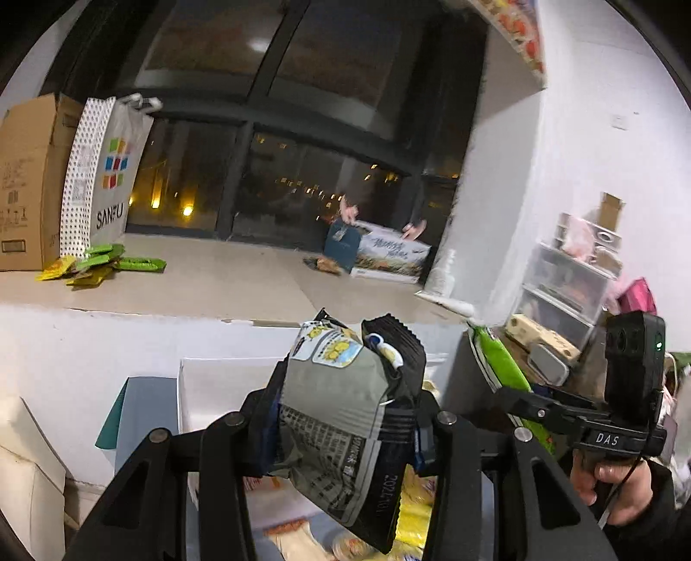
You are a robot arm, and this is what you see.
measured depth of point column 233, row 352 (cm) ... 42.7
distance camera to point column 492, row 99 (cm) ... 64.9
point column 233, row 352 / point column 489, row 445 distance (cm) ... 43.3
distance camera to point column 506, row 174 (cm) ... 66.2
